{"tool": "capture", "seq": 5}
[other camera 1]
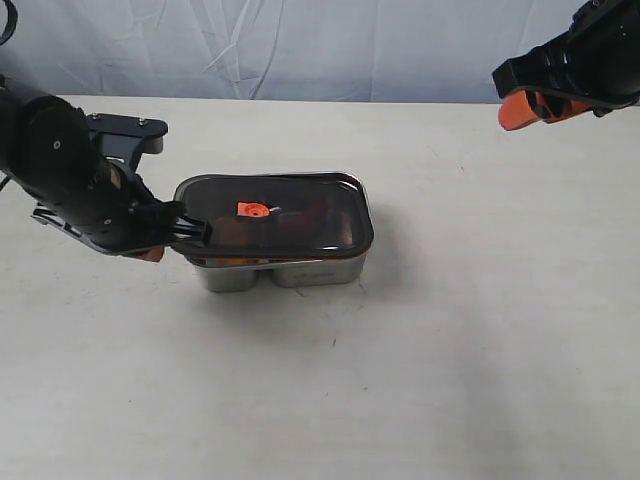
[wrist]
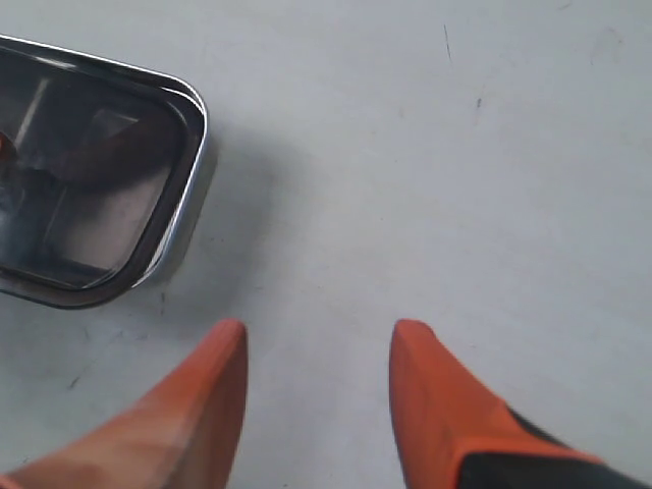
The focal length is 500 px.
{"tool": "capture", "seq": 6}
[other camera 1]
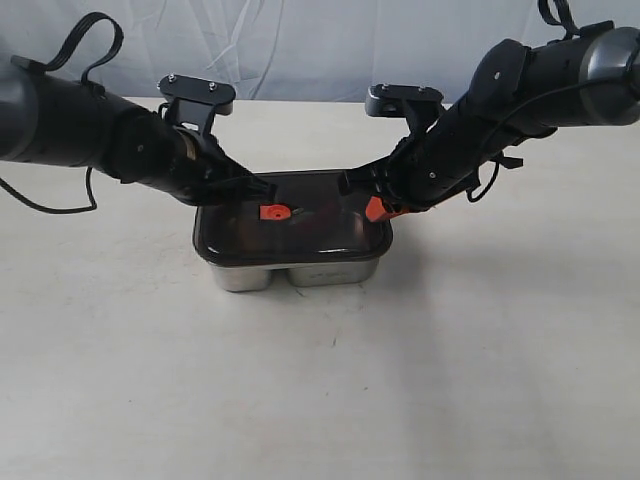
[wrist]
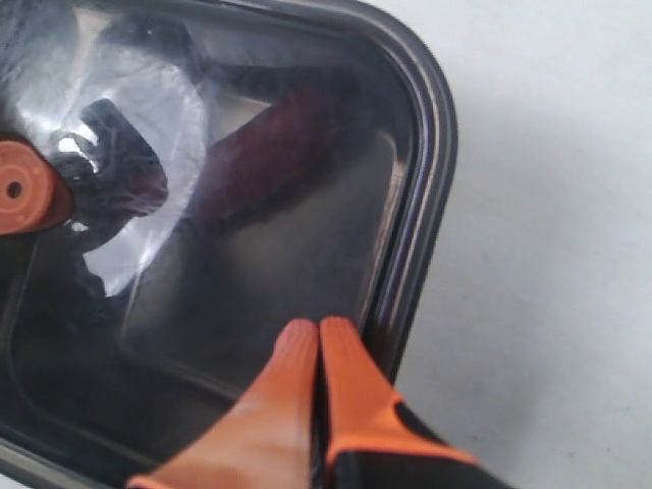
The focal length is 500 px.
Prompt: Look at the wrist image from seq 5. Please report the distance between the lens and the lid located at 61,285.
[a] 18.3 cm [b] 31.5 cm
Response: b

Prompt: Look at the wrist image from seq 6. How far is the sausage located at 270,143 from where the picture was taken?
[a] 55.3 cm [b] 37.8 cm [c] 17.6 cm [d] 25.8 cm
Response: c

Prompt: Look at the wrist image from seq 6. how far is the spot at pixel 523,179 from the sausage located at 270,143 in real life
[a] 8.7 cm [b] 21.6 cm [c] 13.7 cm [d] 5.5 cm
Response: a

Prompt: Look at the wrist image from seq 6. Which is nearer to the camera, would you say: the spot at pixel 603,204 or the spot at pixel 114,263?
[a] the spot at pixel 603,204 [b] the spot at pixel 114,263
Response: a

